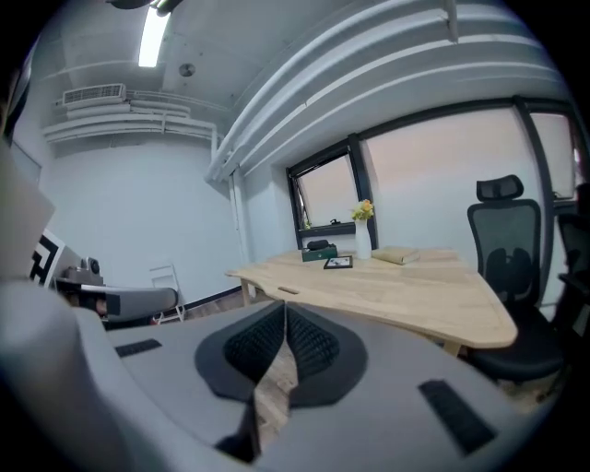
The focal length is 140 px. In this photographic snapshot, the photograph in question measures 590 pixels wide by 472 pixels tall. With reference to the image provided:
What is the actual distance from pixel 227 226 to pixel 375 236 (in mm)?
2114

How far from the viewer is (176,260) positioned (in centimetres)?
163.7

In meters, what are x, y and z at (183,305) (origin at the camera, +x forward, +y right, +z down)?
(1.618, -1.551, 1.018)

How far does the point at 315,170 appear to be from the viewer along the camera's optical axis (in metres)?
1.573

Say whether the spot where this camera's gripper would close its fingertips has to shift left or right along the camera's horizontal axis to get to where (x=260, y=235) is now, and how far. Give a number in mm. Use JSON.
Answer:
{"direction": "left", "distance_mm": 413}

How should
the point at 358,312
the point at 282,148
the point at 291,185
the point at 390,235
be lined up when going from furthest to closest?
the point at 291,185, the point at 282,148, the point at 390,235, the point at 358,312

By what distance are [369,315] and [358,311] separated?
0.033 meters

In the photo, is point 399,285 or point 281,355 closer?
point 399,285

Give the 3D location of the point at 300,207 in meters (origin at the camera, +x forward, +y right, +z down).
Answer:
(1.807, 0.140, -0.370)

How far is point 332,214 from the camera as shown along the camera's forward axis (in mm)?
1589

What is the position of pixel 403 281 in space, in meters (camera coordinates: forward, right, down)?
(0.405, 0.404, 0.163)

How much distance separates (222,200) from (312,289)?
2.212 meters

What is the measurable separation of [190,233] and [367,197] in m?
2.274

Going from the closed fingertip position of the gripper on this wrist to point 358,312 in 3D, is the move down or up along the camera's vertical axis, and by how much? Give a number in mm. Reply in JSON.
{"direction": "down", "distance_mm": 155}

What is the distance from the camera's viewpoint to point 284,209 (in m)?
1.671

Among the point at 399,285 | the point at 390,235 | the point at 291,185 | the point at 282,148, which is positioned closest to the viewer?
the point at 399,285

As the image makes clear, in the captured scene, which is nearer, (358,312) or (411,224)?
(358,312)

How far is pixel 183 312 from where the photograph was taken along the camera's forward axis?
149.5 centimetres

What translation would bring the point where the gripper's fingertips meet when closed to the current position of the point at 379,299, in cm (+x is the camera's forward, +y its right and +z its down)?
(24.9, 27.4, 13.7)

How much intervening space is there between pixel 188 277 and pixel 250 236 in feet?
3.649

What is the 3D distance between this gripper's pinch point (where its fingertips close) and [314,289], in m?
0.455

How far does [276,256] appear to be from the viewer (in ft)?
4.228

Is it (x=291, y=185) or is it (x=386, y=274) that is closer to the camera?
(x=386, y=274)

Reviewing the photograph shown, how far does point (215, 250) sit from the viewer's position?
204.1cm

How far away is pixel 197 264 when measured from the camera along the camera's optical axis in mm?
1842

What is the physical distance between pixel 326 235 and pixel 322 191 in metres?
0.539

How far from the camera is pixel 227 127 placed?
1921 millimetres
